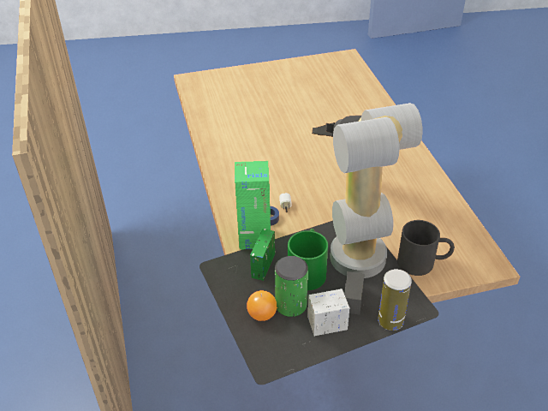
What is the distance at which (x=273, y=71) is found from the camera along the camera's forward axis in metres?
2.13

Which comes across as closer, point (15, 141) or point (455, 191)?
point (15, 141)

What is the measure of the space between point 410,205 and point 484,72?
1936 millimetres

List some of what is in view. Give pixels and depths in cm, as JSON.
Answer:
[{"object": "box", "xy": [252, 200], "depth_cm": 143.6}]

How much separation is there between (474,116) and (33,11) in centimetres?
220.8

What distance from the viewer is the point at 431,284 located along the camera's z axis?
1.45 m

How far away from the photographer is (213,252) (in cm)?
241.1

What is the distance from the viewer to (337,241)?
4.931 ft

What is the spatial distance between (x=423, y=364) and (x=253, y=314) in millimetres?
894

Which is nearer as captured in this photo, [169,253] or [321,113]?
[321,113]

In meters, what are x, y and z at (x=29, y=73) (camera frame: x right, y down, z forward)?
(-0.406, -0.220, 1.104)

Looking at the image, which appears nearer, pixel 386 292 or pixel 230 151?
pixel 386 292

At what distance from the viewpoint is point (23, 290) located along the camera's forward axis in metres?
2.29

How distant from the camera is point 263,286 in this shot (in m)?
1.45

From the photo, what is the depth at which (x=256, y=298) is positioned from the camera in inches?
53.30

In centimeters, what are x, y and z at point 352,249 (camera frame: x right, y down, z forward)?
(17.0, 9.6, 144.4)

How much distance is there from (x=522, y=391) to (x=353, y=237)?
95.0cm

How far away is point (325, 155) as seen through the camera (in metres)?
1.80
